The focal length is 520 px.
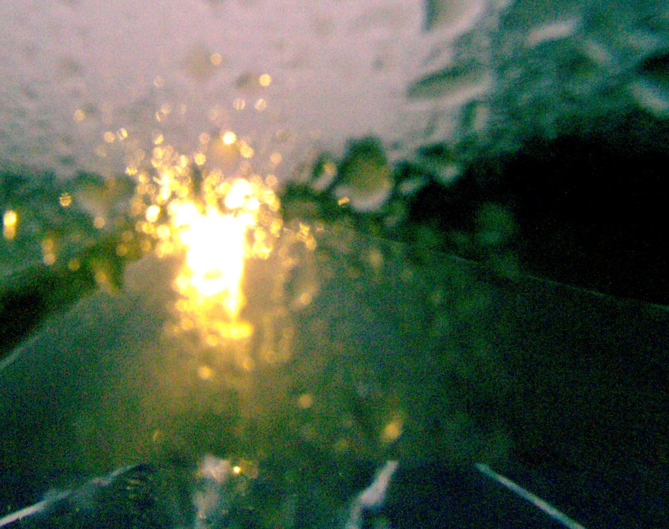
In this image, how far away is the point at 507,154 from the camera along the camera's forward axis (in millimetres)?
26066

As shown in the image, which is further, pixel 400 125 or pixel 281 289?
pixel 281 289

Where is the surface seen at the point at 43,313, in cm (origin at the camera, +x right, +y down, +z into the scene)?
(-449, 79, 732)

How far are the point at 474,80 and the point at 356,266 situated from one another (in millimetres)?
14842

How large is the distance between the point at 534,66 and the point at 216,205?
15117 millimetres

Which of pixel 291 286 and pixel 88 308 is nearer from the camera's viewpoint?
pixel 88 308

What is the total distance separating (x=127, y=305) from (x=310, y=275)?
4.22m

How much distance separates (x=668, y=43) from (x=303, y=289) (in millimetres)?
17537

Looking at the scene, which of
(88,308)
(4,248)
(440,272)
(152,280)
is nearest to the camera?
(88,308)

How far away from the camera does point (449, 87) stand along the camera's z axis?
2648 centimetres

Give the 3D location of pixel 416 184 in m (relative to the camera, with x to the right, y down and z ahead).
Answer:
(4.39, -4.76, 31.49)

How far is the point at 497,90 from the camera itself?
24.1 metres

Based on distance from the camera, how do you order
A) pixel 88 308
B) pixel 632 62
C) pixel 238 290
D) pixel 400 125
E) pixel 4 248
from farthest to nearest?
1. pixel 4 248
2. pixel 632 62
3. pixel 238 290
4. pixel 88 308
5. pixel 400 125

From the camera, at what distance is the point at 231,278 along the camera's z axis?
10.4 m

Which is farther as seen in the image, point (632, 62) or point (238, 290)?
point (632, 62)

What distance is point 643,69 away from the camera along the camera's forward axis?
800 inches

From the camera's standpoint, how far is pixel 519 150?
2259 cm

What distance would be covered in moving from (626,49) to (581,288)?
688 inches

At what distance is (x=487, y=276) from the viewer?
36.9 ft

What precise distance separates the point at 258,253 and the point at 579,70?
624 inches

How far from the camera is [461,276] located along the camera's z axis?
11138mm

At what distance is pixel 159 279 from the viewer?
1044 centimetres

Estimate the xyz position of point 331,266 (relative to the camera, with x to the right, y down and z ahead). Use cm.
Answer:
(-19, 2, 1248)
